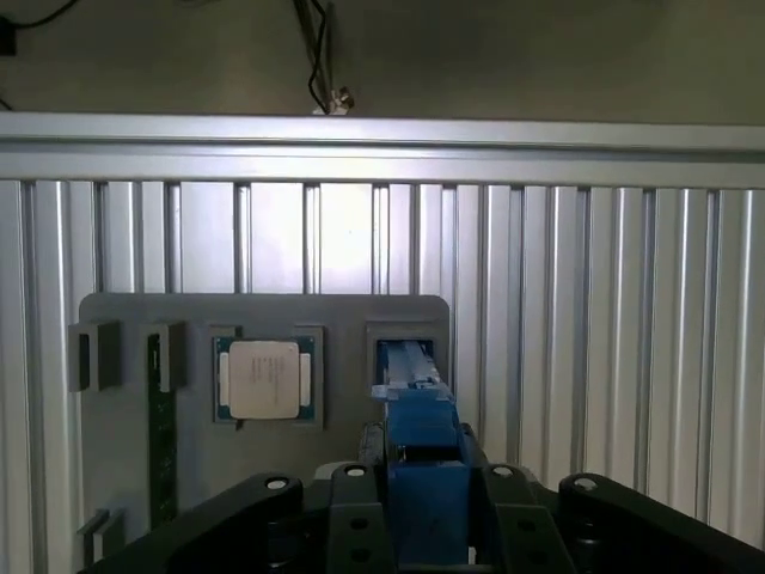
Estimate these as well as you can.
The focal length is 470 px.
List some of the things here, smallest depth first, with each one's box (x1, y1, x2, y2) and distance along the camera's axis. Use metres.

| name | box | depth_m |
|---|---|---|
| green RAM module | [147, 335, 178, 530] | 0.247 |
| gray plastic tray | [69, 293, 449, 542] | 0.247 |

